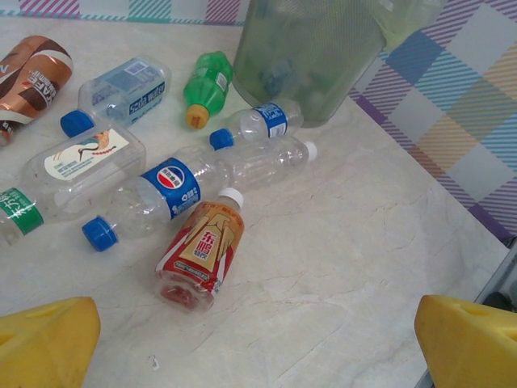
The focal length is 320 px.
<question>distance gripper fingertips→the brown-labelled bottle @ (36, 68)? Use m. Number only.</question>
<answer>0.39</answer>
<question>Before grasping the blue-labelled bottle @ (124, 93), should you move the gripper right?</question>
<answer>no</answer>
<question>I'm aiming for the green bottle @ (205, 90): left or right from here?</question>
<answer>left</answer>
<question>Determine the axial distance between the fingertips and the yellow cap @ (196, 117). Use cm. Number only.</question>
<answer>35</answer>
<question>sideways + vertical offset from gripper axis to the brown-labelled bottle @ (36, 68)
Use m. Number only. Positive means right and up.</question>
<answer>(-0.24, 0.05)</answer>
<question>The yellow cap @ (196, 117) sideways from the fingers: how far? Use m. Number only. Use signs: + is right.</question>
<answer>-0.08</answer>
